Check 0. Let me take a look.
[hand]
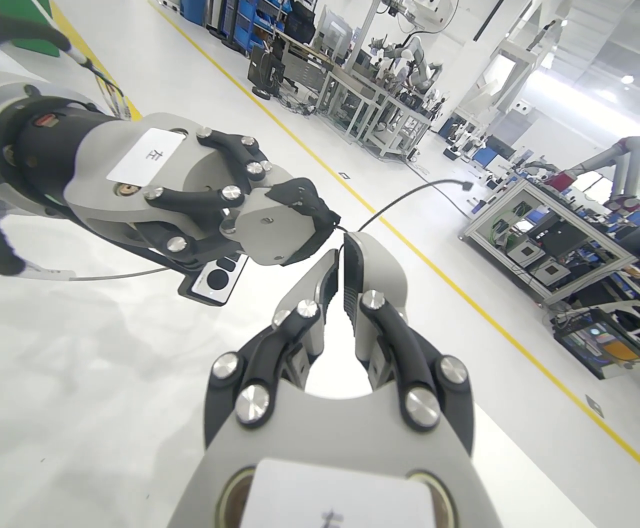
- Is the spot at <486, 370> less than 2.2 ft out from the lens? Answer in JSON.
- {"result": false}
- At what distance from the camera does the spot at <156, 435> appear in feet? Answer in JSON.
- {"result_ft": 0.7}
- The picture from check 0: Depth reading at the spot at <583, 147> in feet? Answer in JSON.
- {"result_ft": 13.8}
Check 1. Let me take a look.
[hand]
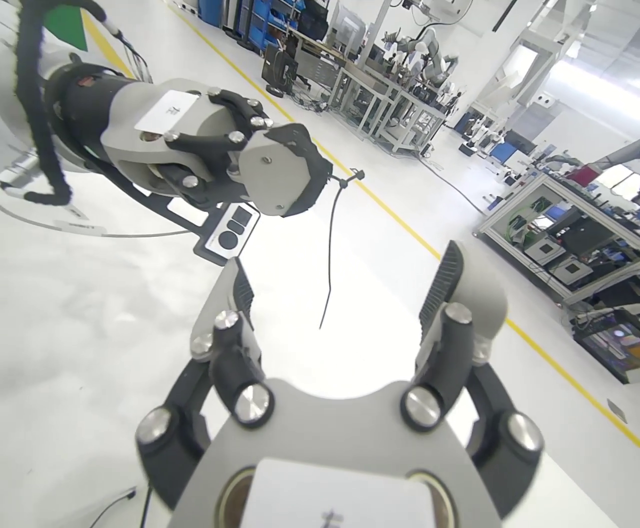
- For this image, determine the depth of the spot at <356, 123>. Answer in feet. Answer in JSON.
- {"result_ft": 12.5}
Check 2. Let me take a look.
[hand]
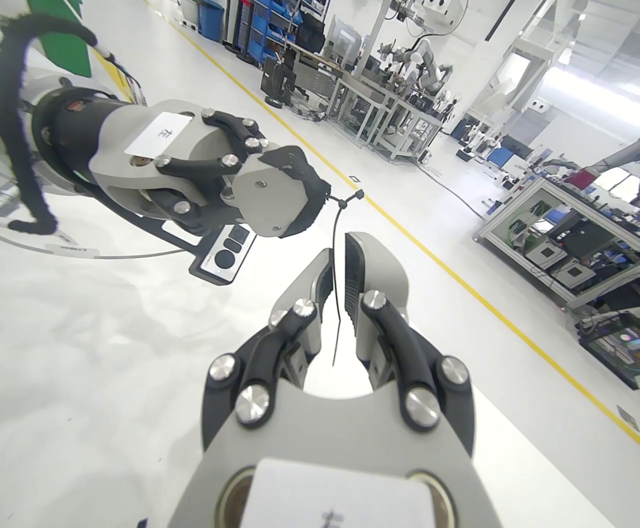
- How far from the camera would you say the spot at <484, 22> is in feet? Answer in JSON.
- {"result_ft": 14.0}
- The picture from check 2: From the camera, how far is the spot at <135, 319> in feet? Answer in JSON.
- {"result_ft": 0.8}
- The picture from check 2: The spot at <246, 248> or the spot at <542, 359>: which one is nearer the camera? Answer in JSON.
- {"result": "spot at <246, 248>"}
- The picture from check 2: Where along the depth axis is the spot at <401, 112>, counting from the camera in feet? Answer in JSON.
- {"result_ft": 11.8}
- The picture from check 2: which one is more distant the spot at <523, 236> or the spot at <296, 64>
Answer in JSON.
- {"result": "spot at <296, 64>"}
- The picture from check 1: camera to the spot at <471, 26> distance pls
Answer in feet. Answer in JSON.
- {"result_ft": 14.0}
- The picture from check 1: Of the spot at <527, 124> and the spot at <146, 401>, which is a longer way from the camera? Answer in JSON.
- {"result": "spot at <527, 124>"}
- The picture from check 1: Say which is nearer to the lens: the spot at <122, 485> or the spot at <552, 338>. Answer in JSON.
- {"result": "spot at <122, 485>"}
